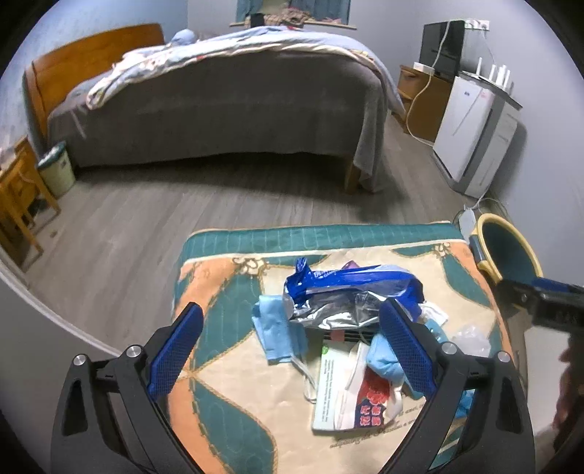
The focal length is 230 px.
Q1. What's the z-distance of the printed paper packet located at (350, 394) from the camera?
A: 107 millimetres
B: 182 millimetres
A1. B: 182 millimetres

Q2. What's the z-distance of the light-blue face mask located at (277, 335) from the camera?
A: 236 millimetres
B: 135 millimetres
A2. A: 236 millimetres

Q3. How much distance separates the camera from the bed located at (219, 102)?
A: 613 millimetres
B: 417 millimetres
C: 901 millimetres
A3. A: 613 millimetres

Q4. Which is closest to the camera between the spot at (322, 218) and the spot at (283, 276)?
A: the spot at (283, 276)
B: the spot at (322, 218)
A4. A: the spot at (283, 276)

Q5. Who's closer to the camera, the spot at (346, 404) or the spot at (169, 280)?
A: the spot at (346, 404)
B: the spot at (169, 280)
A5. A: the spot at (346, 404)

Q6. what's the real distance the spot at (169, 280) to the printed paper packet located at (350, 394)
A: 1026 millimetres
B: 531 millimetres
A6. B: 531 millimetres

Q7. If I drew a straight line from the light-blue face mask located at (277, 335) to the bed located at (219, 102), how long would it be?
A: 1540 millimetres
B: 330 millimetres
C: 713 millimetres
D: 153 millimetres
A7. C: 713 millimetres

